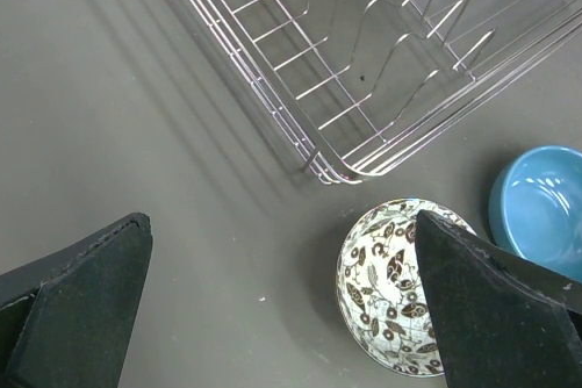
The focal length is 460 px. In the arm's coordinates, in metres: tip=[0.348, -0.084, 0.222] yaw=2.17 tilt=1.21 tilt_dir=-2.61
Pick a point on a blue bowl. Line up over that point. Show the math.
Blue bowl: at (557, 207)
Spot straight below the gripper: (239, 278)
Offset right in the picture ≈ 0.277 m
Offset up in the picture ≈ 0.063 m
Picture right, in the arm's axes = (cos(yaw), sin(yaw)) = (cos(2.17), sin(2.17)) = (-0.564, 0.826)
Picture up, in the arm's axes = (-sin(yaw), cos(yaw)) = (-0.826, -0.564)
Move = offset right × picture right + offset up × picture up = 0.277 × (-0.564, 0.826) + 0.063 × (-0.826, -0.564) = (-0.208, 0.193) m
Target = tip + move = (0.348, -0.084) + (-0.208, 0.193) = (0.140, 0.109) m
Distance to move = √((-0.208)² + 0.193²) = 0.284 m
Lined up before moving (within 0.02 m)? 0.284 ≥ 0.02, so no
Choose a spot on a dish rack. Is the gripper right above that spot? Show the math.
Dish rack: at (371, 27)
Spot straight below the gripper: (239, 278)
Offset right in the picture ≈ 0.115 m
Offset up in the picture ≈ 0.227 m
Picture right, in the arm's axes = (cos(yaw), sin(yaw)) = (cos(2.17), sin(2.17)) = (-0.564, 0.826)
Picture up, in the arm's axes = (-sin(yaw), cos(yaw)) = (-0.826, -0.564)
Move = offset right × picture right + offset up × picture up = 0.115 × (-0.564, 0.826) + 0.227 × (-0.826, -0.564) = (-0.252, -0.033) m
Target = tip + move = (0.348, -0.084) + (-0.252, -0.033) = (0.096, -0.117) m
Distance to move = √((-0.252)² + (-0.033)²) = 0.254 m
Lined up (within 0.02 m)? 0.254 ≥ 0.02, so no
